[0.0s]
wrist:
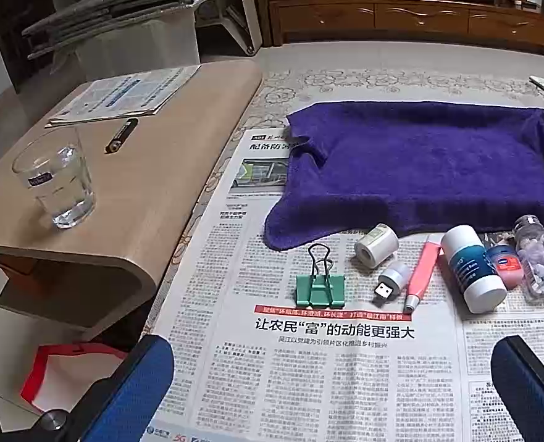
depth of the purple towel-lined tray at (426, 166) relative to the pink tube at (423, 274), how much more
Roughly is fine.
12 centimeters.
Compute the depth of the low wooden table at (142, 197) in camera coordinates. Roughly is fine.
41 centimeters.
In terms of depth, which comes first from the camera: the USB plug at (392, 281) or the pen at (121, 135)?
The USB plug.
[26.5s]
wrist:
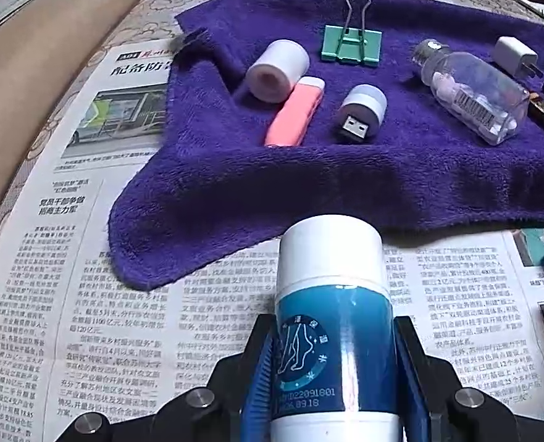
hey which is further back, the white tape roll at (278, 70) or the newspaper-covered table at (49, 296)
The white tape roll.
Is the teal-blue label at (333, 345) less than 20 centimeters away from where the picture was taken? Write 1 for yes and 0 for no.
1
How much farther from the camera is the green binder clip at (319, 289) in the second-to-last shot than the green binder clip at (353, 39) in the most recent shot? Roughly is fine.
8 centimeters.
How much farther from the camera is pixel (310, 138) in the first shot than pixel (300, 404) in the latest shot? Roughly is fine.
34 centimeters.
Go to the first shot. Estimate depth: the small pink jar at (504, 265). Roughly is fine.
29 centimeters.
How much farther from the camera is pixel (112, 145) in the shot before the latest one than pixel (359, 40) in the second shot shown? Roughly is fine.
24 centimeters.
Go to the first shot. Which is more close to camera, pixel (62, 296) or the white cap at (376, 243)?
The white cap at (376, 243).
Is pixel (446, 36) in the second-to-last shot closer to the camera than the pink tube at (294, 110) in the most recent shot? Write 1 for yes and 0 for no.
0
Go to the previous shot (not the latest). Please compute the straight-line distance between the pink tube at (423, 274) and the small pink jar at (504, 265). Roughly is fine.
8 centimeters.
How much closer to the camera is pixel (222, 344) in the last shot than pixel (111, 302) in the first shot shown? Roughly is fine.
35 centimeters.
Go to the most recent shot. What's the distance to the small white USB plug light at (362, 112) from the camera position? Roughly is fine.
19 centimeters.
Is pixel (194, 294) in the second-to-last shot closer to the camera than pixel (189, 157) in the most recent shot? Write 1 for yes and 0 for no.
0
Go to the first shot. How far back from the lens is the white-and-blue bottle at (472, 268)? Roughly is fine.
28 centimeters.
